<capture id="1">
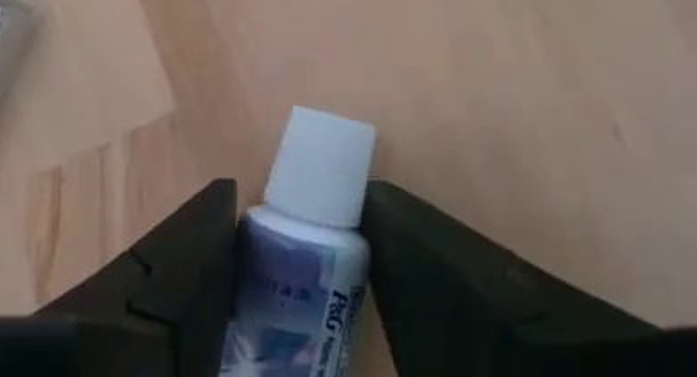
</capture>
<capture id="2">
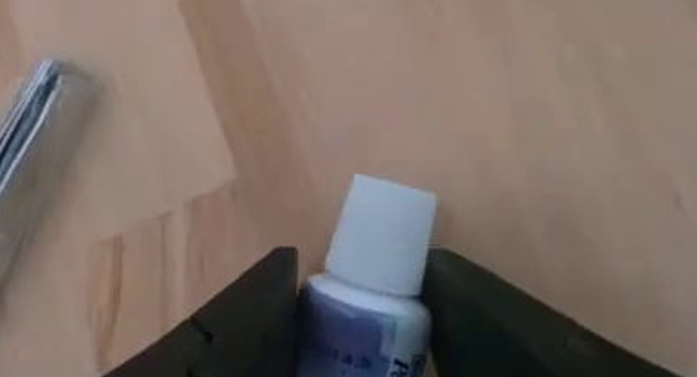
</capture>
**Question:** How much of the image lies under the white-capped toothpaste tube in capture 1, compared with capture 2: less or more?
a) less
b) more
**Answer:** b)

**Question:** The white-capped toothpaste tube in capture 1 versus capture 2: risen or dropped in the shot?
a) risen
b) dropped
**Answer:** a)

